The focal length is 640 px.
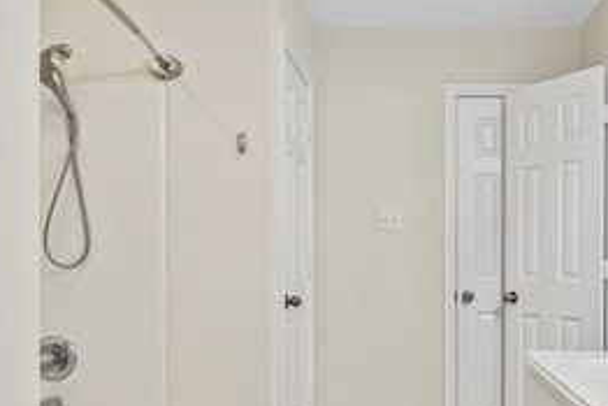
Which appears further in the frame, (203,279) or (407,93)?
(407,93)

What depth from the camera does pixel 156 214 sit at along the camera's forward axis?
8.98 ft

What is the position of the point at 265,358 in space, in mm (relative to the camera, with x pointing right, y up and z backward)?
(-141, -641, -2638)

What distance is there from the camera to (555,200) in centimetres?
305

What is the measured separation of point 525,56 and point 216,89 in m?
1.78

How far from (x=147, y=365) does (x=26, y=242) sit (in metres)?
1.66

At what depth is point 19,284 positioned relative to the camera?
3.63 ft

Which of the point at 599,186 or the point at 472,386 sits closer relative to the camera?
the point at 599,186

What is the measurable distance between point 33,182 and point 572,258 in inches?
97.4

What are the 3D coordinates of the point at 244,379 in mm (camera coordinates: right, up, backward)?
(-225, -727, -2643)

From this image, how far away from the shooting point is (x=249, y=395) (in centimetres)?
263

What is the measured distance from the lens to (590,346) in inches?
108

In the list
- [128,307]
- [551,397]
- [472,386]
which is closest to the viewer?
[551,397]

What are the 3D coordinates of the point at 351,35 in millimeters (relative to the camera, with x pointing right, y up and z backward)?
(297, 905, -3712)

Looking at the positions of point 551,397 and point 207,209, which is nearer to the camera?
point 551,397

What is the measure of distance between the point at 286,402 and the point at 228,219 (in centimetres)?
87

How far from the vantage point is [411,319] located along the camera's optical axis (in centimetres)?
349

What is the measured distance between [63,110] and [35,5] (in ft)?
5.45

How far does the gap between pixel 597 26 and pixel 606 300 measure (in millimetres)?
1397

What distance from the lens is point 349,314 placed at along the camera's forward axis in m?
3.56

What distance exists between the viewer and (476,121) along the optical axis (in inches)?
140

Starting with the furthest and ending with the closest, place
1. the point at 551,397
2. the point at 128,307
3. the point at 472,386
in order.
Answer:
the point at 472,386
the point at 128,307
the point at 551,397

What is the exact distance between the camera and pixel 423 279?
11.5ft
